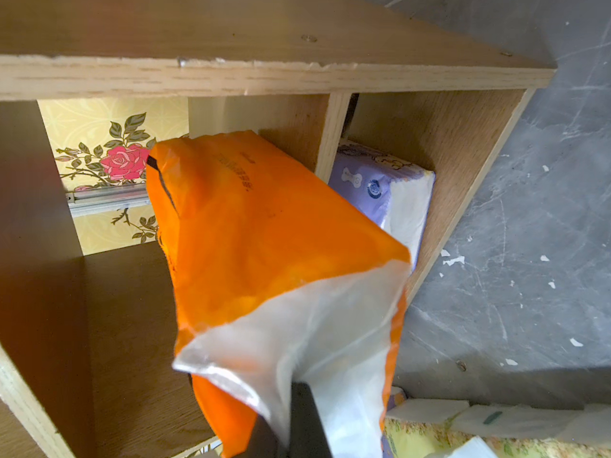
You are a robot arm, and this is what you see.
Along the camera's viewing axis, the surface at <388, 84> is 15 cm out.
Along the camera's viewing axis, the surface at <213, 58> is 11 cm out.
Along the camera's viewing axis, the surface at <414, 365> is 37 cm out.
Along the camera's viewing axis, the surface at <402, 212> is 27 cm out.
Along the camera's viewing axis, the surface at <76, 435> is 22 cm out.
Along the camera's viewing axis, the surface at <568, 143> is 22 cm out.
distance from the surface at <346, 75> to the surface at <414, 365> is roughly 32 cm
